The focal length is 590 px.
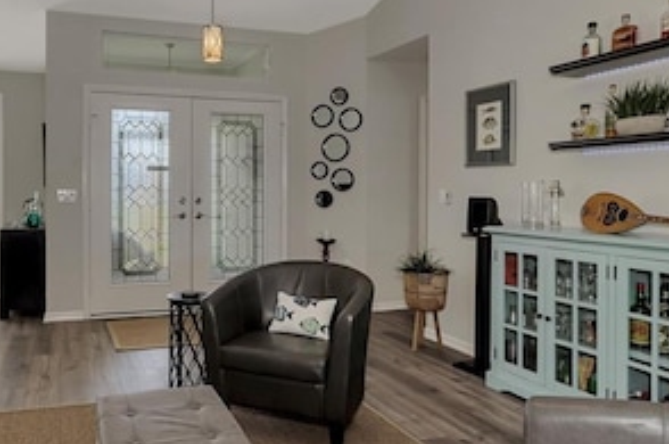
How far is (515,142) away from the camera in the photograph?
13.7ft

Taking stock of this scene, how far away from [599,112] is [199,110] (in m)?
3.22

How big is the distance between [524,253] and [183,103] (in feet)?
10.4

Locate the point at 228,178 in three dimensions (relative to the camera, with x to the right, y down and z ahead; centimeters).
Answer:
(-106, -43, 555)

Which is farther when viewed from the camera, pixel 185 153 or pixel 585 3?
pixel 185 153

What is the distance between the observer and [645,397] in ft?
10.2

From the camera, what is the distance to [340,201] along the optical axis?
5.79 meters

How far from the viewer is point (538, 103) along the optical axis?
400 centimetres

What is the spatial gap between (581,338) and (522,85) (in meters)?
1.66

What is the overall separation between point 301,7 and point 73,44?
2061 mm

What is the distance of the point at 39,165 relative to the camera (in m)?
6.02

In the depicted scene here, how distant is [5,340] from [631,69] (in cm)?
451

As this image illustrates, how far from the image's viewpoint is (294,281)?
130 inches

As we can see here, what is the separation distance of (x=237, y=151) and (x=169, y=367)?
2.55 metres

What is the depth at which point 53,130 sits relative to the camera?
15.1ft

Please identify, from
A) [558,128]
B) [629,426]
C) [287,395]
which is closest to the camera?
[629,426]

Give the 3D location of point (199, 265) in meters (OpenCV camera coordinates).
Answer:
(-1.32, 0.40, 5.44)

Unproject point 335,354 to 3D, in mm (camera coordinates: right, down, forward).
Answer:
(-27, 570, 2660)

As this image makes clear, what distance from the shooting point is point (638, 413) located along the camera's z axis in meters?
1.63

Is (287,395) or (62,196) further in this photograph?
(62,196)

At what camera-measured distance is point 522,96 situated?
4.11 meters

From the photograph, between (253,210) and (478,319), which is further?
(253,210)

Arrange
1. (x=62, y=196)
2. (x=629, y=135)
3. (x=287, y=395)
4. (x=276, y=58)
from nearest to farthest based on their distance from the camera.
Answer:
(x=287, y=395) < (x=629, y=135) < (x=62, y=196) < (x=276, y=58)
